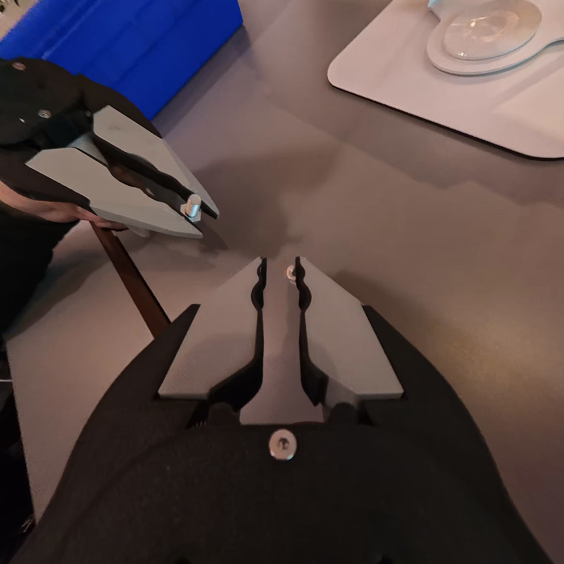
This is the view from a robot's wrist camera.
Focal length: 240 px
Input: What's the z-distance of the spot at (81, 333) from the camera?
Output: approximately 24.0 cm
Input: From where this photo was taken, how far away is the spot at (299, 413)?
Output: approximately 15.3 cm
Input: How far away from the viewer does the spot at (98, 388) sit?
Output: approximately 21.0 cm
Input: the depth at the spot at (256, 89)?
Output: approximately 27.7 cm
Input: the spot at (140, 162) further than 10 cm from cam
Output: yep
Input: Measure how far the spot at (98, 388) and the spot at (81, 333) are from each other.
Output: approximately 6.6 cm
